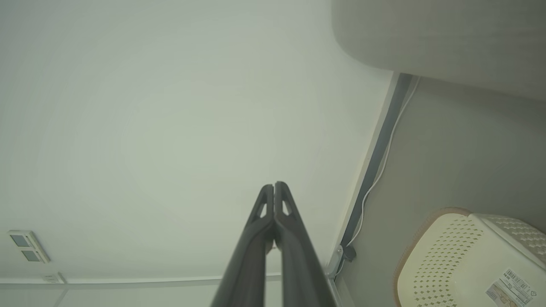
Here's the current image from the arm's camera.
| more distant: pixel (265, 27) or pixel (86, 290) | Pixel (86, 290). |
| lens-to-pixel (434, 156) distance | 0.572 m. |
| pixel (199, 204) depth estimate | 0.799 m. |
| farthest of pixel (300, 64) and pixel (148, 269) | Pixel (148, 269). |
| pixel (163, 232) depth value | 0.843 m. |
| spatial distance pixel (163, 232) to pixel (265, 27) | 0.812 m. |
| pixel (148, 269) to pixel (434, 156) dist | 1.179 m. |
